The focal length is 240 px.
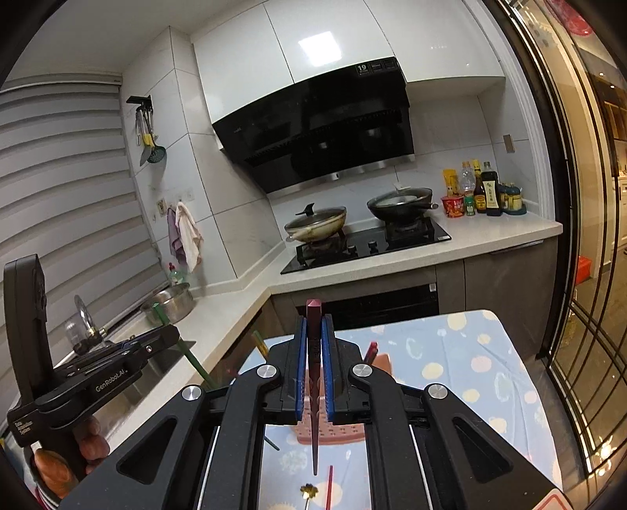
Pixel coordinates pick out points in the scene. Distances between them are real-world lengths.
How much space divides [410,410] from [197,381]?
65.6cm

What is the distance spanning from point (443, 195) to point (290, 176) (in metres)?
0.897

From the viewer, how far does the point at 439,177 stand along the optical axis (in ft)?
3.962

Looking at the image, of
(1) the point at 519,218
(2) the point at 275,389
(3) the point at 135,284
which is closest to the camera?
(2) the point at 275,389

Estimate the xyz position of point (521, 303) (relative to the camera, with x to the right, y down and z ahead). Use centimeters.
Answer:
(92.0, 17.5, 78.1)

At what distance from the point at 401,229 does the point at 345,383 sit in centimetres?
109.8

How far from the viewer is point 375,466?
1.70 inches

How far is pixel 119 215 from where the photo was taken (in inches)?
35.75

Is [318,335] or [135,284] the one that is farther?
[135,284]

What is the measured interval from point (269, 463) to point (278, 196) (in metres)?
1.369

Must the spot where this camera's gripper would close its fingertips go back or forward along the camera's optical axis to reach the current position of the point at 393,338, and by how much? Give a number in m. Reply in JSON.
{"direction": "forward", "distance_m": 0.426}

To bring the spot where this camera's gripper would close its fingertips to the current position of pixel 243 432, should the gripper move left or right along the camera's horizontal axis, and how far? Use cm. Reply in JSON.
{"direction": "left", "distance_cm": 2.0}

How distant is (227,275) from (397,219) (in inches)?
32.17

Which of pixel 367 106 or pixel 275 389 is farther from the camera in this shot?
pixel 367 106

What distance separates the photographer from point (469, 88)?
81.4 cm

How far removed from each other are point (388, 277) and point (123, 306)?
1.193 m

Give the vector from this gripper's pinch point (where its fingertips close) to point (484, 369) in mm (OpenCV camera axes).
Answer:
(338, 175, 238)

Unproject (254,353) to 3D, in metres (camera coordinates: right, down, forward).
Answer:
(-0.181, 0.267, 0.675)

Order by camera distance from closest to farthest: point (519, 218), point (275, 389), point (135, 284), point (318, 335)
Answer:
point (275, 389)
point (318, 335)
point (519, 218)
point (135, 284)

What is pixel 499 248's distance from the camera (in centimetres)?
72.5

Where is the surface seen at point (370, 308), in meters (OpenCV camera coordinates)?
(0.226, 0.182, 0.961)

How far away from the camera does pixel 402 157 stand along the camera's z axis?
1.183 m

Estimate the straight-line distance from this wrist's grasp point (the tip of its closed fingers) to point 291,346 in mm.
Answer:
33

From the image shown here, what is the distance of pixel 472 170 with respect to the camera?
1.050 m

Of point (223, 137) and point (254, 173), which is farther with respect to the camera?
point (254, 173)

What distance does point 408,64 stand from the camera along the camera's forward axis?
2.312 feet

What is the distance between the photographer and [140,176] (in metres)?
0.985
